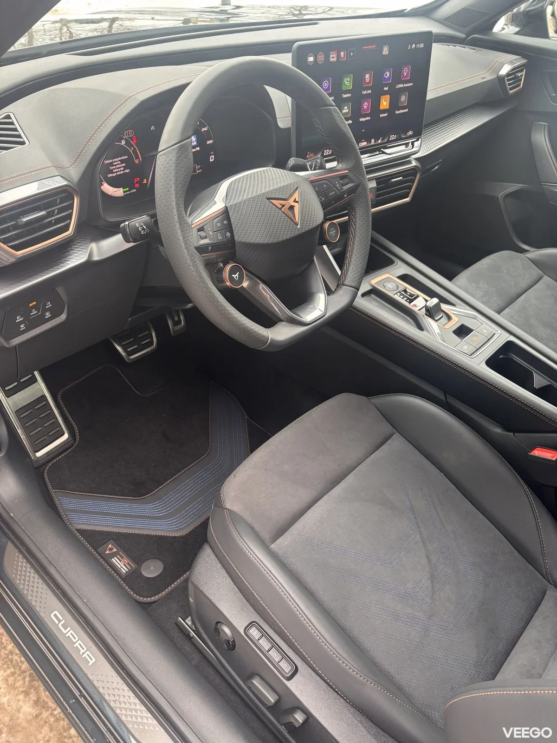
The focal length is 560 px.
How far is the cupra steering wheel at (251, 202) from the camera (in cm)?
75.1
